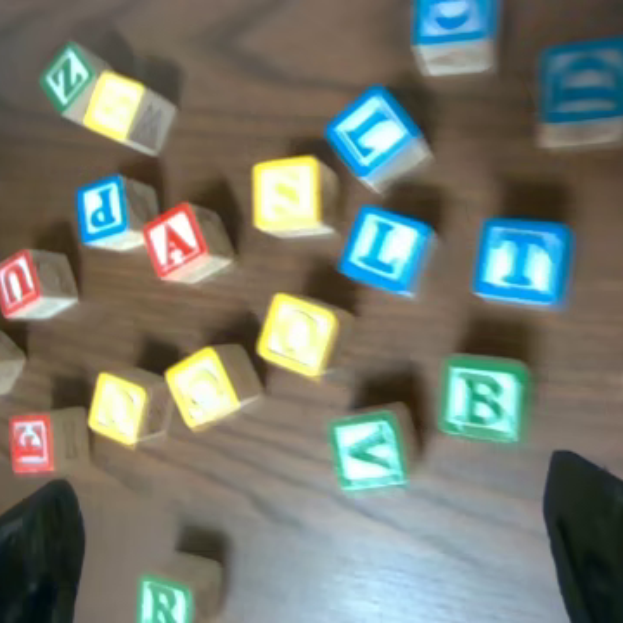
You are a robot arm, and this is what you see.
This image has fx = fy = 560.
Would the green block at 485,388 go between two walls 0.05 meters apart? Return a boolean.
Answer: True
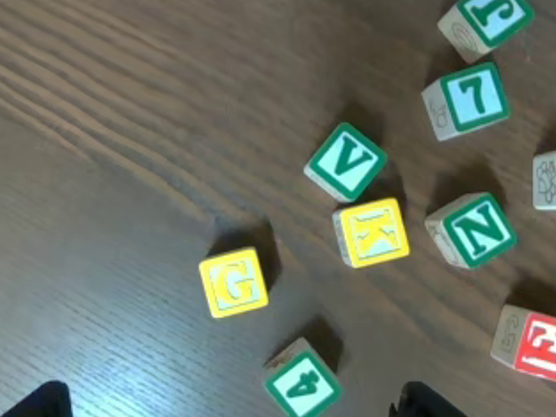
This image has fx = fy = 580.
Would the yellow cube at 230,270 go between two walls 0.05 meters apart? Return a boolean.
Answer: True
